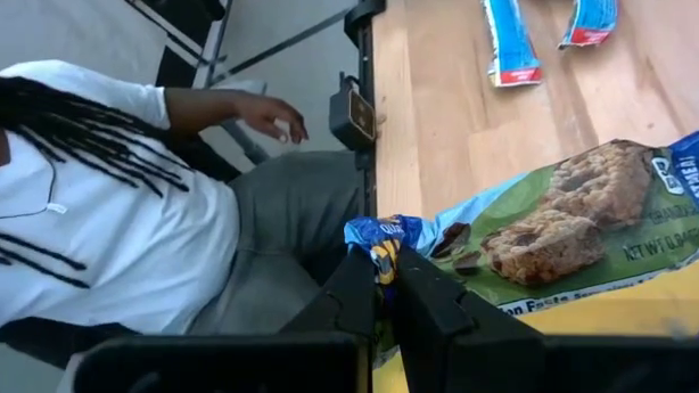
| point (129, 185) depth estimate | 611 mm |
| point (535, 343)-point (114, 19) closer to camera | point (535, 343) |
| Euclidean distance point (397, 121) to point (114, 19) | 2399 mm |
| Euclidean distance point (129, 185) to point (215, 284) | 243 mm |
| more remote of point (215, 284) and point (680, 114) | point (215, 284) |
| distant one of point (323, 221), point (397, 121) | point (323, 221) |
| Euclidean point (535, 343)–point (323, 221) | 740 mm |
